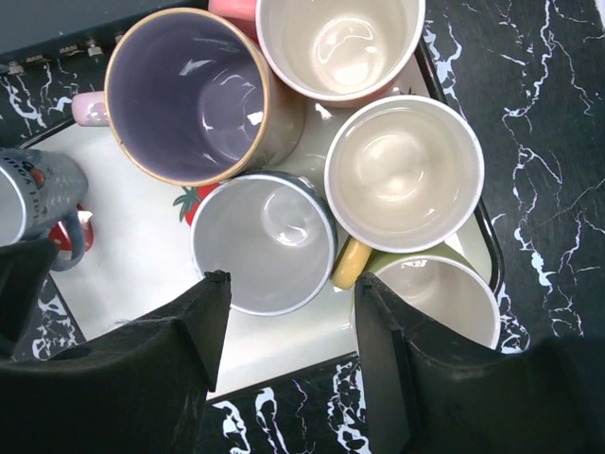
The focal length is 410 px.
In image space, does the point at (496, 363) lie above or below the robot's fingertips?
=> Below.
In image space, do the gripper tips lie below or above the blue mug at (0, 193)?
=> Below.
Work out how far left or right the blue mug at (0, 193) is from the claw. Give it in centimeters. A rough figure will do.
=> 22 centimeters to the left.
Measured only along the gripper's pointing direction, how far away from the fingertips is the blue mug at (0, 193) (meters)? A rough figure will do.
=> Approximately 0.13 meters.
